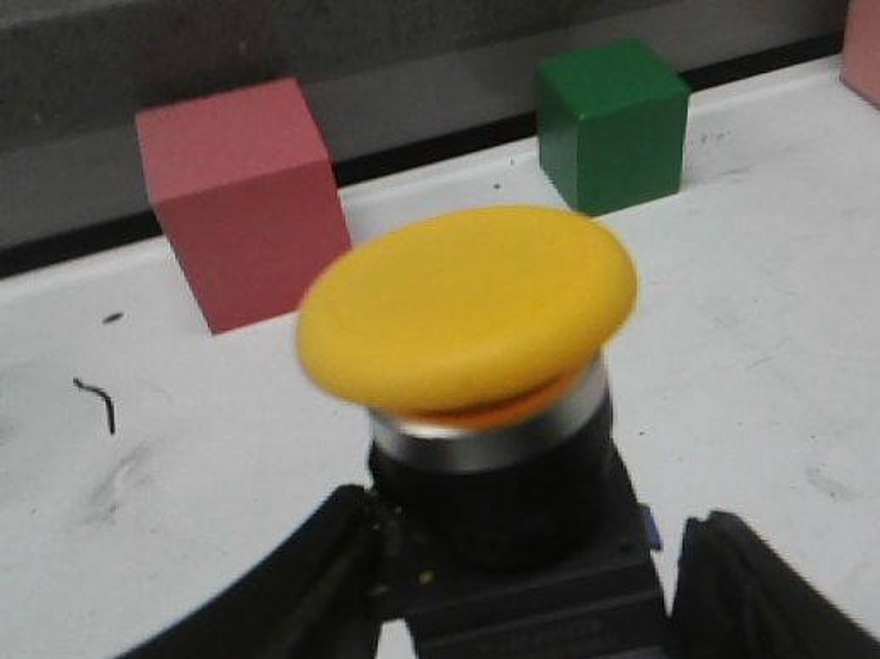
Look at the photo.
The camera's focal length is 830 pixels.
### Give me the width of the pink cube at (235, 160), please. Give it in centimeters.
It's about 5.8 cm across.

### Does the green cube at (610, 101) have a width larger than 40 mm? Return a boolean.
true

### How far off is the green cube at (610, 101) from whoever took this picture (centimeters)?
Estimated at 32.6 cm.

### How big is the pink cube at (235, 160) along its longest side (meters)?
Probably 0.084 m.

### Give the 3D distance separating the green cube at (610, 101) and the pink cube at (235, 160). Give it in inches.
Close to 5.5 in.

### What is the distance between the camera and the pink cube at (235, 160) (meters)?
Estimated at 0.287 m.

